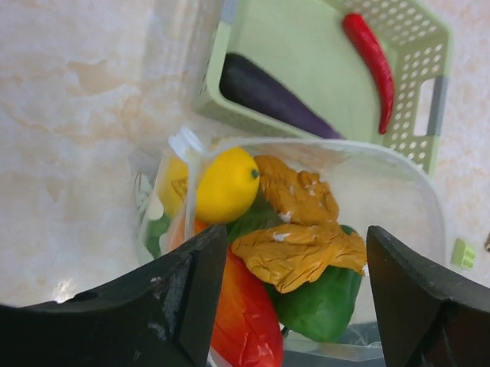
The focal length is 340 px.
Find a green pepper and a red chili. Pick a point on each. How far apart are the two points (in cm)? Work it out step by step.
Green pepper: at (320, 304), depth: about 21.3 cm
Red chili: at (372, 64), depth: about 45.1 cm
Difference across the image: about 25.3 cm
Depth difference = 45.1 - 21.3 = 23.8 cm
Straight-line distance = sqrt(difference across the image^2 + depth difference^2) = sqrt(25.3^2 + 23.8^2) = 34.7 cm
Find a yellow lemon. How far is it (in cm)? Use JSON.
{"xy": [225, 184], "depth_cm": 22.0}
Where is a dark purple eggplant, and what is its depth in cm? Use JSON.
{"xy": [273, 95], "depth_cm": 33.4}
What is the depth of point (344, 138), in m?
0.417
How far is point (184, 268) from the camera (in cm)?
9.5
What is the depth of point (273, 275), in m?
0.198
